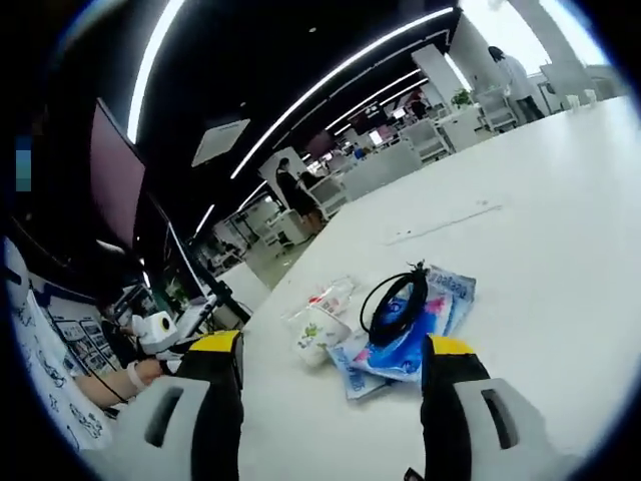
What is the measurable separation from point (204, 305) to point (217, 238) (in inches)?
190.97

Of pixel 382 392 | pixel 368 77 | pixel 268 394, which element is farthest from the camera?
pixel 368 77

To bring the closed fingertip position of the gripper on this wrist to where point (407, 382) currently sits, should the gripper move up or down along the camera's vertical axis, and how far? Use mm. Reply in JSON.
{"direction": "down", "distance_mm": 103}

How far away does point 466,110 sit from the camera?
2124 mm

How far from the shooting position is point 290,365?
33.8cm

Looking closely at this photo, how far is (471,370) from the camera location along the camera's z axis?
64 millimetres

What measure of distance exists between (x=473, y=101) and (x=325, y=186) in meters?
2.81

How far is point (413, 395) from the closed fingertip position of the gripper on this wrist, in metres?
0.14

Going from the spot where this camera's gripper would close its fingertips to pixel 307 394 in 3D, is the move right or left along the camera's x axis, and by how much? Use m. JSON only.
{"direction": "left", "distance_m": 0.046}

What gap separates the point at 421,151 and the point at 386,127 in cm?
78.3

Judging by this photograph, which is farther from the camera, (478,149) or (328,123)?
(328,123)

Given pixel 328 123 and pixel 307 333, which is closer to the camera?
pixel 307 333

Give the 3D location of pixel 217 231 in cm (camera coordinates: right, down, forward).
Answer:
(-278.5, -29.1, 468.6)

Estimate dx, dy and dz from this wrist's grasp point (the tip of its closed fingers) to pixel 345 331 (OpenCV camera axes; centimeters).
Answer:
(1.0, 7.4, 16.7)

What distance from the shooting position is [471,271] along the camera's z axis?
10.50 inches

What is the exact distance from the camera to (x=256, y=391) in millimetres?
315

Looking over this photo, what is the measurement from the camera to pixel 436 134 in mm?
2409

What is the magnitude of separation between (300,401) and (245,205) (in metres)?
5.13

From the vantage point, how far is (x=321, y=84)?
11.067 feet

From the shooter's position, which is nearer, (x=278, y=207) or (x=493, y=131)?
(x=493, y=131)

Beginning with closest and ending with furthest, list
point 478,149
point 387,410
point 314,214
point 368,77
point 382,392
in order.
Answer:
1. point 387,410
2. point 382,392
3. point 478,149
4. point 314,214
5. point 368,77

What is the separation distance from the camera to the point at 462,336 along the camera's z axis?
0.646 ft

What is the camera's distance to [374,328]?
0.26 meters

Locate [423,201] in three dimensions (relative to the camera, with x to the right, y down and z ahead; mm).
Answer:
(278, -126, 588)

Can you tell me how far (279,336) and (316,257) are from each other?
0.36 metres

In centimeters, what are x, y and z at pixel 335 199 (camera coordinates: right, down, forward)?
(6.2, -65.2, 310.4)

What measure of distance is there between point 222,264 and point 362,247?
4877 mm
